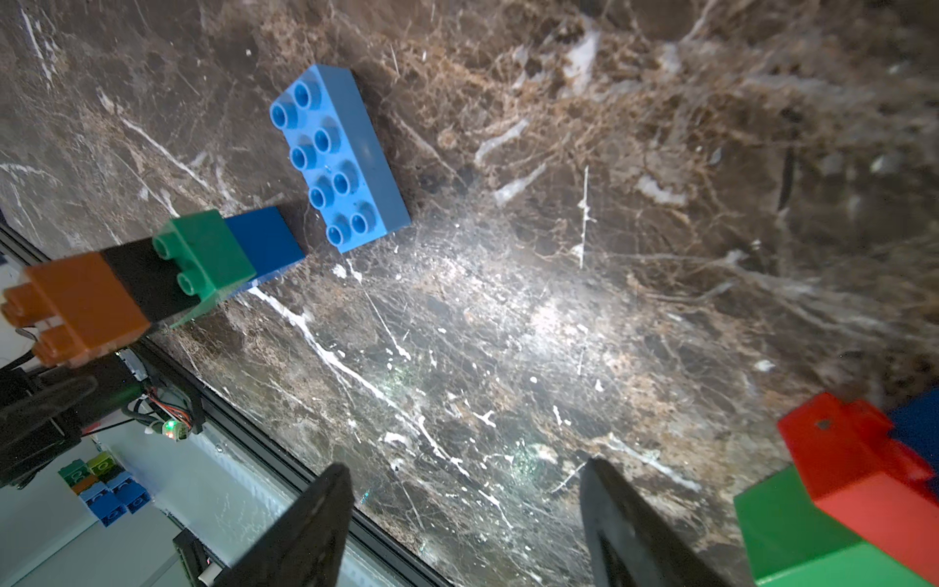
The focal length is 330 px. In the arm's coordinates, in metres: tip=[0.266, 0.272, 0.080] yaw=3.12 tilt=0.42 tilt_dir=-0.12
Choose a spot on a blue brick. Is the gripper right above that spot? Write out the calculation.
Blue brick: at (318, 113)
Going straight down, the gripper lands at: (532, 348)
Offset right in the image ≈ -0.090 m
Offset up in the image ≈ 0.092 m
Image right, in the arm's axes = (cos(yaw), sin(yaw)) = (cos(3.12), sin(3.12)) = (-1.000, 0.022)
Image up, in the arm's axes = (-sin(yaw), cos(yaw)) = (-0.022, -1.000)
Move = offset right × image right + offset up × image up = -0.090 × (-1.000, 0.022) + 0.092 × (-0.022, -1.000) = (0.088, -0.094) m
Goal = tip + move = (0.266, 0.272) + (0.088, -0.094) = (0.354, 0.178) m
Distance to move = √(0.088² + (-0.094)²) = 0.129 m
Lined up (within 0.02 m)? 0.129 ≥ 0.02, so no
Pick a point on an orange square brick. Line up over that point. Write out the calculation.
Orange square brick: at (79, 341)
Going straight down, the gripper lands at: (532, 348)
Offset right in the image ≈ -0.149 m
Offset up in the image ≈ 0.018 m
Image right, in the arm's axes = (cos(yaw), sin(yaw)) = (cos(3.12), sin(3.12)) = (-1.000, 0.022)
Image up, in the arm's axes = (-sin(yaw), cos(yaw)) = (-0.022, -1.000)
Move = offset right × image right + offset up × image up = -0.149 × (-1.000, 0.022) + 0.018 × (-0.022, -1.000) = (0.149, -0.021) m
Goal = tip + move = (0.266, 0.272) + (0.149, -0.021) = (0.415, 0.251) m
Distance to move = √(0.149² + (-0.021)²) = 0.150 m
Lined up already (within 0.02 m)? 0.150 ≥ 0.02, so no
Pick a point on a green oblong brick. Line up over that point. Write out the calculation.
Green oblong brick: at (193, 239)
Going straight down, the gripper lands at: (532, 348)
Offset right in the image ≈ -0.142 m
Offset up in the image ≈ 0.045 m
Image right, in the arm's axes = (cos(yaw), sin(yaw)) = (cos(3.12), sin(3.12)) = (-1.000, 0.022)
Image up, in the arm's axes = (-sin(yaw), cos(yaw)) = (-0.022, -1.000)
Move = offset right × image right + offset up × image up = -0.142 × (-1.000, 0.022) + 0.045 × (-0.022, -1.000) = (0.141, -0.048) m
Goal = tip + move = (0.266, 0.272) + (0.141, -0.048) = (0.407, 0.224) m
Distance to move = √(0.141² + (-0.048)²) = 0.149 m
Lined up already (within 0.02 m)? 0.149 ≥ 0.02, so no
